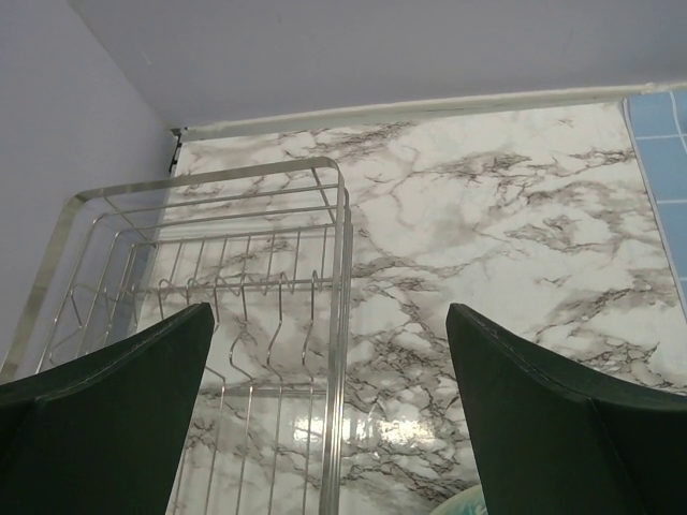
Q: Could you tell me how far apart pixel (418, 166) and pixel (671, 58) really are? Reply in plain English.
A: About 30.2 centimetres apart.
Q: How far off is pixel (469, 417) from whoever took this picture? Reply in plain English.
A: It's 12.7 centimetres away.
Q: i need the depth for pixel (558, 176)
Reply in plain English.
A: Maybe 45.2 centimetres.
